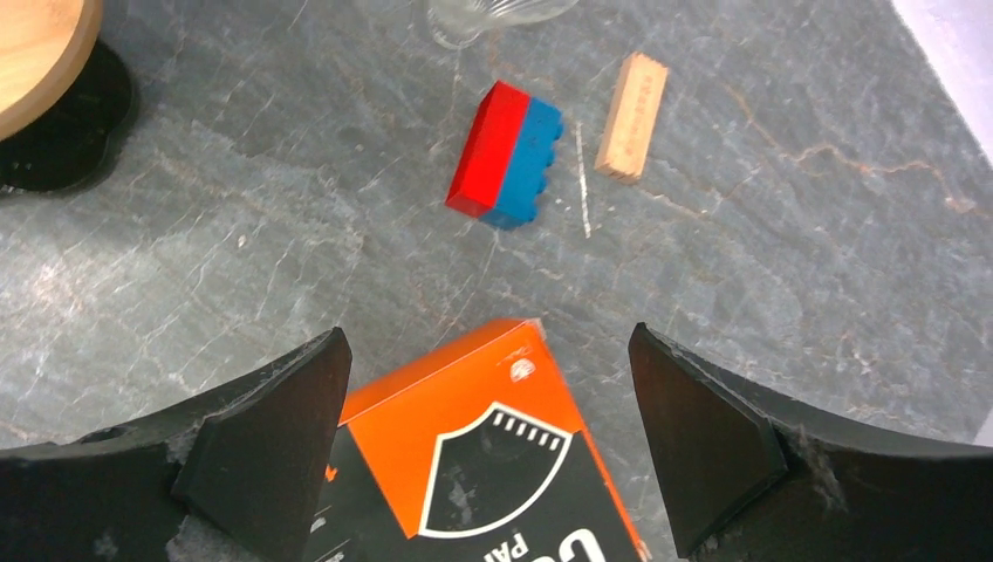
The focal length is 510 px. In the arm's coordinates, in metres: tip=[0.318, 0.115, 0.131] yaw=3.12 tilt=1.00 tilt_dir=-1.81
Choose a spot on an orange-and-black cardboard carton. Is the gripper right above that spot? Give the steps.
Orange-and-black cardboard carton: pixel (466, 474)
Going straight down, the gripper lands at: (415, 332)
Error right in the image ≈ 0.012 m
Error up in the image ≈ -0.059 m
Image right, in the arm's axes = (cos(yaw), sin(yaw)) = (cos(3.12), sin(3.12)) = (-1.000, 0.022)
Image up, in the arm's axes = (-sin(yaw), cos(yaw)) = (-0.022, -1.000)
Move = error right × image right + error up × image up = 0.012 × (-1.000, 0.022) + (-0.059) × (-0.022, -1.000) = (-0.011, 0.059) m
Target = tip + move = (0.318, 0.115) + (-0.011, 0.059) = (0.307, 0.174) m
Length of the move = √((-0.011)² + 0.059²) = 0.060 m
Lined up (within 0.02 m)? 0.060 ≥ 0.02, so no
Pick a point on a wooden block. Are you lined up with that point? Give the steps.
Wooden block: pixel (636, 102)
Going straight down, the gripper lands at: (415, 332)
Error right in the image ≈ 0.125 m
Error up in the image ≈ 0.135 m
Image right, in the arm's axes = (cos(yaw), sin(yaw)) = (cos(3.12), sin(3.12)) = (-1.000, 0.022)
Image up, in the arm's axes = (-sin(yaw), cos(yaw)) = (-0.022, -1.000)
Move = error right × image right + error up × image up = 0.125 × (-1.000, 0.022) + 0.135 × (-0.022, -1.000) = (-0.128, -0.132) m
Target = tip + move = (0.318, 0.115) + (-0.128, -0.132) = (0.190, -0.017) m
Length of the move = √((-0.128)² + (-0.132)²) = 0.184 m
Lined up (within 0.02 m)? 0.184 ≥ 0.02, so no
